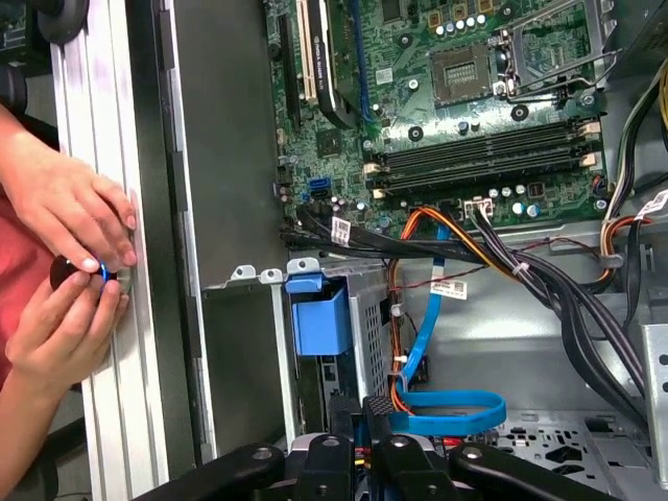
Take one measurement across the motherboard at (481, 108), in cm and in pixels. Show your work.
True span ~ 24.6 cm
Edge pixels: (277, 121), (600, 102)
Span in pixels = sqrt((600 - 277)**2 + (121 - 102)**2) = 324 px
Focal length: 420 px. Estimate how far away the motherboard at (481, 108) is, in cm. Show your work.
Depth = focal length * true span / span in pixels = 420 * 24.6 / 324 = 31.9 cm
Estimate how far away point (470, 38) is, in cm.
30.7
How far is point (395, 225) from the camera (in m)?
0.329
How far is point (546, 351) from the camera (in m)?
0.308
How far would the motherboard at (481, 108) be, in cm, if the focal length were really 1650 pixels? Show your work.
Depth = focal length * true span / span in pixels = 1650 * 24.6 / 324 = 125.3 cm
